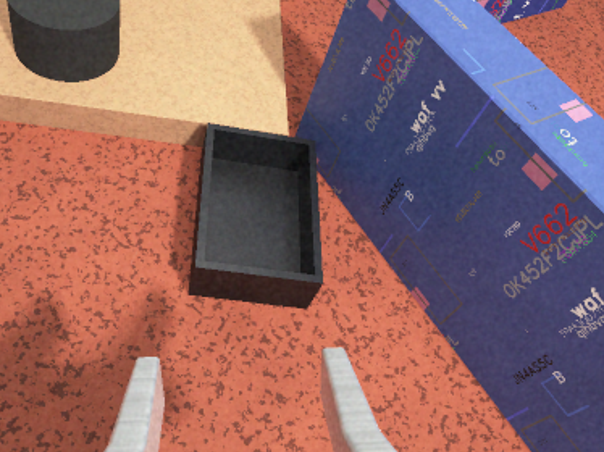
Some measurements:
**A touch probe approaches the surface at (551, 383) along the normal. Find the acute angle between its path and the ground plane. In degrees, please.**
0°

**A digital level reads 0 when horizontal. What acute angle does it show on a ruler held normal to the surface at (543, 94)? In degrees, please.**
90°

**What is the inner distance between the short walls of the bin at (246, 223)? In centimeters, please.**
7.0 centimeters

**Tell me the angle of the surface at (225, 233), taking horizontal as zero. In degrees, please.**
0°

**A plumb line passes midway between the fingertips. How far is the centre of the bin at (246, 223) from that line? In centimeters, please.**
10.7 centimeters

